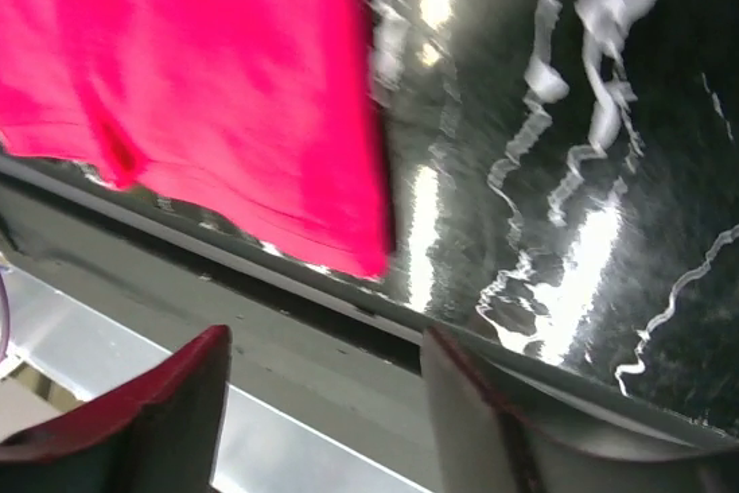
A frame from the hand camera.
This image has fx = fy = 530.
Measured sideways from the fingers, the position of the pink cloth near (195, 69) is 4 cm to the left.
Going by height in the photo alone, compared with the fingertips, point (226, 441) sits lower.
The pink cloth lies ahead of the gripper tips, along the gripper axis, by 7 cm.
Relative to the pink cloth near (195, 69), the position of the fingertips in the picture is lower.
